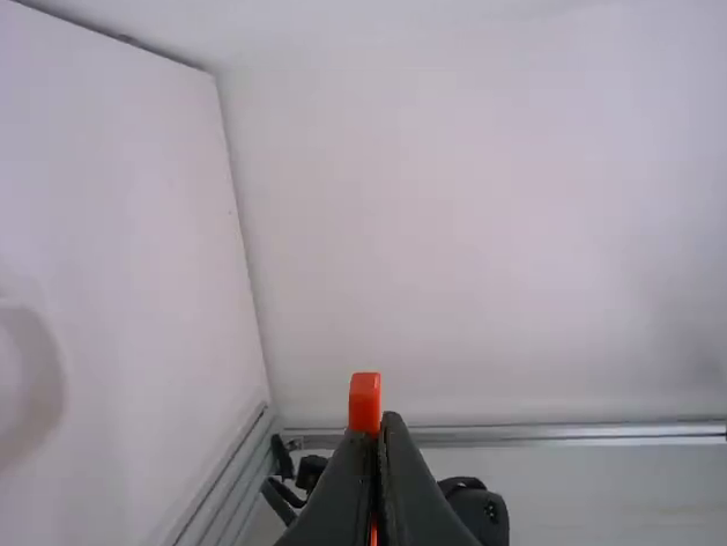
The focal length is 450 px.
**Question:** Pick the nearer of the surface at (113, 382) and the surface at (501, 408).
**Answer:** surface at (113, 382)

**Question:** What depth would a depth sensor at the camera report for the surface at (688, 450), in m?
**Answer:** 0.904

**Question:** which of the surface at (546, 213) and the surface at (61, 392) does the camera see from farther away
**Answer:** surface at (546, 213)

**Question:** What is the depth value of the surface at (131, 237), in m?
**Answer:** 0.603

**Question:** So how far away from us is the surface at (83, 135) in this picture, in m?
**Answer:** 0.533

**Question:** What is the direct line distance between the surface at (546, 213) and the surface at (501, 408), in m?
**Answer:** 0.424

